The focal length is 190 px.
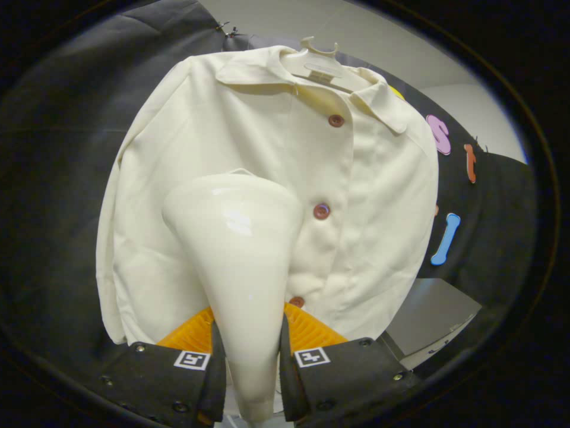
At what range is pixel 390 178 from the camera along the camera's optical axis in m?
0.179

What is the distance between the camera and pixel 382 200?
7.00 inches

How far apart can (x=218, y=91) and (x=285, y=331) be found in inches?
8.83

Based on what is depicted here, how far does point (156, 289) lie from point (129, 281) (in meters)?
0.032

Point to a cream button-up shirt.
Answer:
(237, 137)

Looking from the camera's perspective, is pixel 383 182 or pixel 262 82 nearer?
pixel 262 82

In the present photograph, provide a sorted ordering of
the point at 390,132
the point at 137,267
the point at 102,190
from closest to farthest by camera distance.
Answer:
1. the point at 137,267
2. the point at 390,132
3. the point at 102,190

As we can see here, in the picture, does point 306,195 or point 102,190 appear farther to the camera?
point 102,190

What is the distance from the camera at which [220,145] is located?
5.77 inches

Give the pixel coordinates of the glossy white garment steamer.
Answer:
(237, 249)

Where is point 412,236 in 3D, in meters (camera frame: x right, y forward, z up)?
(0.155, 0.189, -0.029)

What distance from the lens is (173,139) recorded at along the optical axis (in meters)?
0.134

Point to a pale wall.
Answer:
(404, 42)

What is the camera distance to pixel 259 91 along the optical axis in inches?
5.52

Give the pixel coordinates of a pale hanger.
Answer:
(319,64)

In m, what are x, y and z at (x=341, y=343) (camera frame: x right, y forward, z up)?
(0.031, 0.068, -0.070)

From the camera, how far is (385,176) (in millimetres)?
176

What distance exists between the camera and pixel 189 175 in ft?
0.448

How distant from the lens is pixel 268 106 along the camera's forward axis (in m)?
0.147

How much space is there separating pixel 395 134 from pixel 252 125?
159 millimetres

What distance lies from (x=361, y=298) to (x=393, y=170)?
0.159 m
